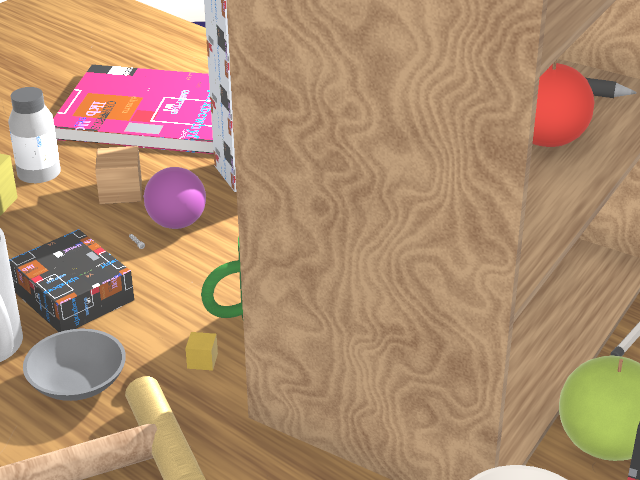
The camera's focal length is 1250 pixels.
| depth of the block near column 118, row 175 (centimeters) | 117.2 |
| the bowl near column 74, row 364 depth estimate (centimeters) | 99.4 |
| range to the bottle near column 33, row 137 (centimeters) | 119.1 |
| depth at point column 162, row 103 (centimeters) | 131.9 |
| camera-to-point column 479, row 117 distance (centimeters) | 69.7 |
